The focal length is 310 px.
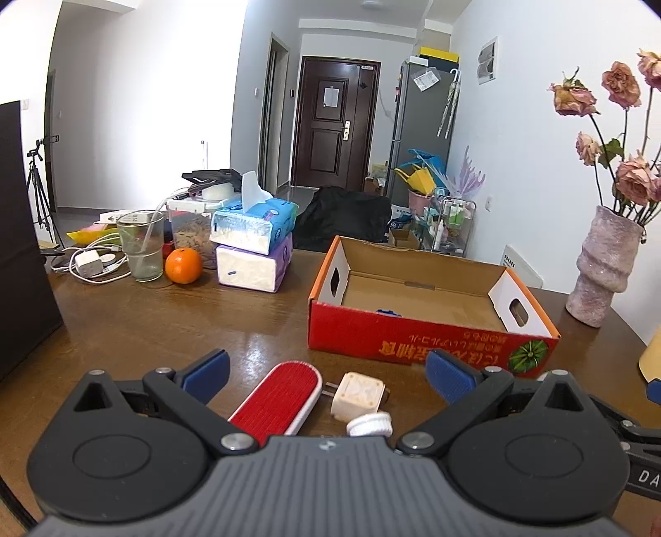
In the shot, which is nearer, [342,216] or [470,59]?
[342,216]

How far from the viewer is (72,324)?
1.088ft

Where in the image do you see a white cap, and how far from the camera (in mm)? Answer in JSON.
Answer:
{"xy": [370, 424], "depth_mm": 240}

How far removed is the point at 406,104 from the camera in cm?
255.2

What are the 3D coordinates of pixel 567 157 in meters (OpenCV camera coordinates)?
(0.959, -0.474, 0.898)

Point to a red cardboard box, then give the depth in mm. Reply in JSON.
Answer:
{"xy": [417, 343], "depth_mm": 342}

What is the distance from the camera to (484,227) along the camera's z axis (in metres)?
1.75

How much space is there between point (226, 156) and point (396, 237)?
1.64 meters

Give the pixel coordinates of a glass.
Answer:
(141, 248)

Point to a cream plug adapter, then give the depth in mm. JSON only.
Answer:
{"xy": [358, 395], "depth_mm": 275}

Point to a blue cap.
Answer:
[387,312]

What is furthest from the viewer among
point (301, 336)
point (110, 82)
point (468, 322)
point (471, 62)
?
point (110, 82)

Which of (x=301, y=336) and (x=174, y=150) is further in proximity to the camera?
(x=174, y=150)

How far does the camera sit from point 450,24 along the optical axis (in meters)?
2.45

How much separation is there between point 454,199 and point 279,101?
2.82m

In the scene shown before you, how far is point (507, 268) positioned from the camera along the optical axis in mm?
505

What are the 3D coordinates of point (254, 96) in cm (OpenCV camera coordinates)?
(-76.5, -183.9, 273.0)

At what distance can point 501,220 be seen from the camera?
1.53 metres

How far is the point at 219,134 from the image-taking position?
7.902 ft

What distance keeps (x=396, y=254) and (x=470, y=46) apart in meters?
2.69

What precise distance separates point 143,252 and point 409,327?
42.0 centimetres

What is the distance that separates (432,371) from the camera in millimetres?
128
